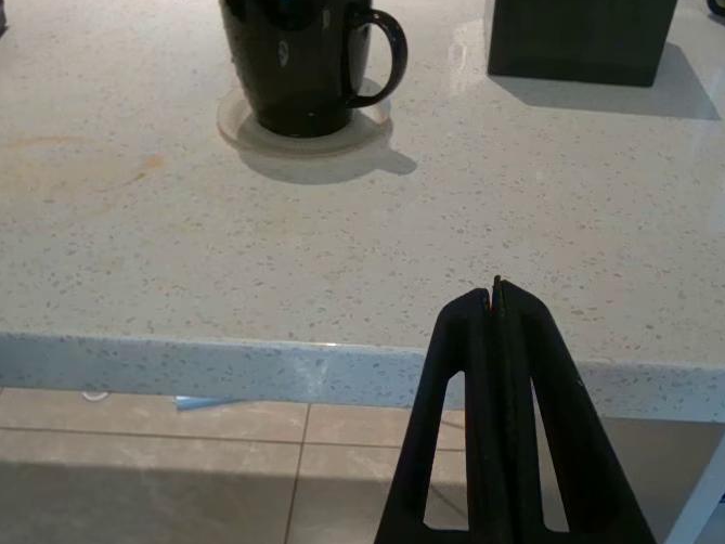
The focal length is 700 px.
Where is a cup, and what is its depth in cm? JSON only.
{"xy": [299, 15], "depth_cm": 36.2}
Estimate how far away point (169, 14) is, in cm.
52.3
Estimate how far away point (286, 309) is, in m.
0.300
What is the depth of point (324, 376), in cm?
28.9
